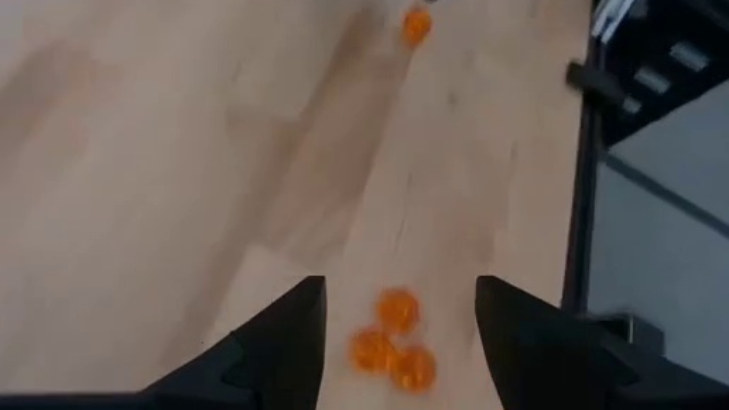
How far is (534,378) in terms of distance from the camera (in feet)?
0.251

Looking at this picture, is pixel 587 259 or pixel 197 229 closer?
pixel 197 229

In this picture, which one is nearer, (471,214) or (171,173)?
(171,173)

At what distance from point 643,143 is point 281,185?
2064 millimetres

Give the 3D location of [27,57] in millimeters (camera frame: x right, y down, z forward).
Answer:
(-173, -76, 234)

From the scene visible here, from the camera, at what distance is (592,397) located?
0.061m

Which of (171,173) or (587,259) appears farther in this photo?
(587,259)

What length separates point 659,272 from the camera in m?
1.651

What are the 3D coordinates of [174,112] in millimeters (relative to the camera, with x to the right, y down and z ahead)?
(-104, -51, 252)

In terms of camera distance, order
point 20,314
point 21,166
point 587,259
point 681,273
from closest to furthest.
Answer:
point 20,314 < point 21,166 < point 587,259 < point 681,273

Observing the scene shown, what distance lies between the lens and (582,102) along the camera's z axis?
15.30 inches

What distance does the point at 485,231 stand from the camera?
0.984 feet

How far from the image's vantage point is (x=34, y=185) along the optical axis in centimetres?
21.3

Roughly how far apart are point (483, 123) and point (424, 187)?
80 millimetres

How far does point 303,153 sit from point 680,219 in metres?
2.011

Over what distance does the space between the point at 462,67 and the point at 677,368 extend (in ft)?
1.036

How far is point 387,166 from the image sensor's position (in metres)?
0.290

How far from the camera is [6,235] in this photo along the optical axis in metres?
0.201

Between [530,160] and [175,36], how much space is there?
0.829 ft

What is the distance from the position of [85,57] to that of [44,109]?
0.038m

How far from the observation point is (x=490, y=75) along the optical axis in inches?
14.07

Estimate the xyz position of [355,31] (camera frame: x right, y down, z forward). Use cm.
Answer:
(-0.7, -12.1, 32.3)

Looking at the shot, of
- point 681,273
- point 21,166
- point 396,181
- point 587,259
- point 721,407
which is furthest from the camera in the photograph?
point 681,273
